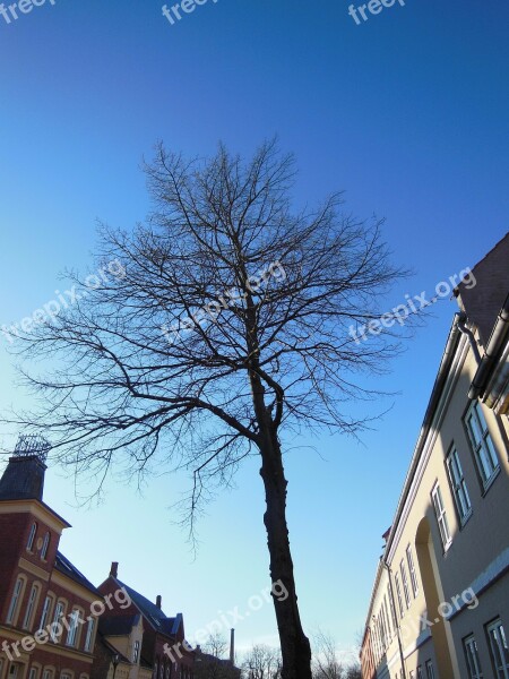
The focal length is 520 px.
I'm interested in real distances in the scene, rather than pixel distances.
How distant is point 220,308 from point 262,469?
300 centimetres

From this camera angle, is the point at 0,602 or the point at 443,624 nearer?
the point at 443,624

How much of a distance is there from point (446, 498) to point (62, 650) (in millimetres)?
27686

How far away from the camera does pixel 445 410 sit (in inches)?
453

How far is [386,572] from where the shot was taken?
24359mm

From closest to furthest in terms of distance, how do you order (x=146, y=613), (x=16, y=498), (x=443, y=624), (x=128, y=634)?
(x=443, y=624) < (x=16, y=498) < (x=128, y=634) < (x=146, y=613)

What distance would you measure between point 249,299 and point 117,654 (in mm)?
37658

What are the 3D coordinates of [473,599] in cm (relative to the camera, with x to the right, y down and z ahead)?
(435, 516, 1044)

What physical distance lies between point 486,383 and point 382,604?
83.0ft

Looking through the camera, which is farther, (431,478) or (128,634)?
(128,634)

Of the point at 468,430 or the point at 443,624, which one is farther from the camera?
the point at 443,624

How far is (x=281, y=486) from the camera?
9.03 meters

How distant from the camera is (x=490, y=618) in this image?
9586 mm

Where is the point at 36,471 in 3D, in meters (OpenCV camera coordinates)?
(-11.62, 7.03, 28.02)

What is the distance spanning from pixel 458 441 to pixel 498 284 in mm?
3289

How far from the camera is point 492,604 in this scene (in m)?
9.34

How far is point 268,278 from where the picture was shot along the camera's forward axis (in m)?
9.95

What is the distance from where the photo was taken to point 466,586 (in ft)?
36.2

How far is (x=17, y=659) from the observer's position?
25031 millimetres

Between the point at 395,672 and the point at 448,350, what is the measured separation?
2283 cm

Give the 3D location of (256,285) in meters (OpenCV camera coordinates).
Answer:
(0.03, -1.05, 10.25)

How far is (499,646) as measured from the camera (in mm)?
9516

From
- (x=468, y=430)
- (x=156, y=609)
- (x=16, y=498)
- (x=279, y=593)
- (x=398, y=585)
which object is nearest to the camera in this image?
(x=279, y=593)
